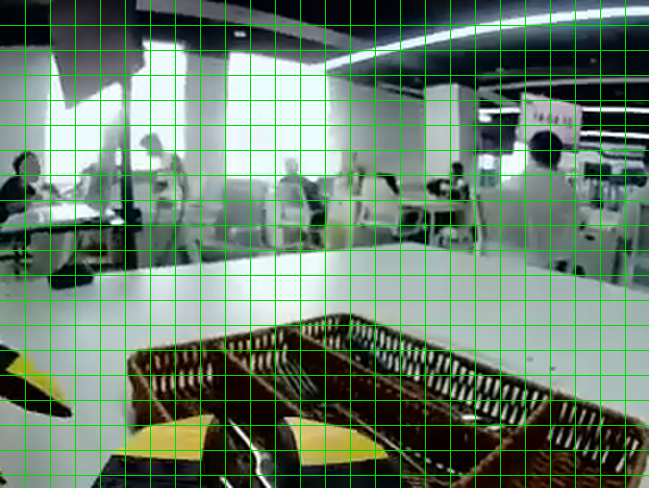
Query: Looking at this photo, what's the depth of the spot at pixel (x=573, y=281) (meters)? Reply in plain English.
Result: The spot at pixel (x=573, y=281) sits about 0.90 meters away.
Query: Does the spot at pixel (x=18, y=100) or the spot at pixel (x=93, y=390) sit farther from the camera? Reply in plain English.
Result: The spot at pixel (x=18, y=100) is the more distant one.
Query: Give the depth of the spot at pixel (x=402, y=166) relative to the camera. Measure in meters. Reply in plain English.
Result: Depth: 5.60 meters.
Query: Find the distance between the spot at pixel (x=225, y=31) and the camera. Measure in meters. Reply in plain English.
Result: 4.21 meters.
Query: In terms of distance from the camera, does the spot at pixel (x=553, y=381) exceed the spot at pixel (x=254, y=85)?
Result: No.
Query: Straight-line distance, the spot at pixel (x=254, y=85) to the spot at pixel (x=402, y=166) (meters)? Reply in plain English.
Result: ~2.31 meters
